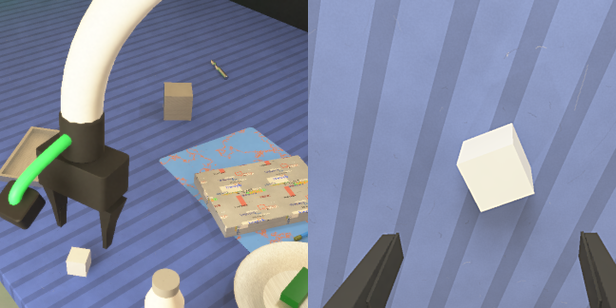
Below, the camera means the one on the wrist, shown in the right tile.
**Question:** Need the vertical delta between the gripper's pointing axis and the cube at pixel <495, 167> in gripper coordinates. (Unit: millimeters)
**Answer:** Up by 17 mm

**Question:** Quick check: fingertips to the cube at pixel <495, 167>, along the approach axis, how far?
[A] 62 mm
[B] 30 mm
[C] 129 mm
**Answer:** [B] 30 mm

